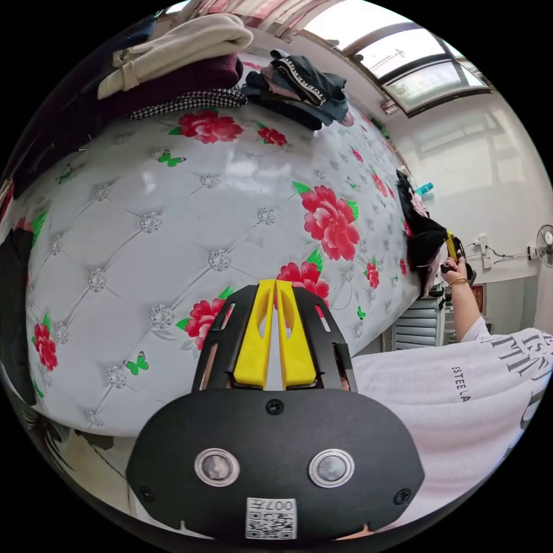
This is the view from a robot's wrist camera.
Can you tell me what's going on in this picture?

A black gripper with yellow jaws hovers over a white surface patterned with red flowers, with folded clothes stacked at the far side and a person in a light-coloured top at the right.

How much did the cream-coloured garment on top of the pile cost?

The photo can't tell us its price.

Distance of the surface at x=300, y=224 from the lens? I need it in millimetres. A rough figure will do.

331

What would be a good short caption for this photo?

Gripper above a floral-patterned surface with folded clothes

Find which of the surface at x=165, y=186 and the surface at x=341, y=322 lies farther from the camera.

surface at x=341, y=322

which of the surface at x=141, y=278 and the point near x=190, y=225 does the camera see from farther away

point near x=190, y=225

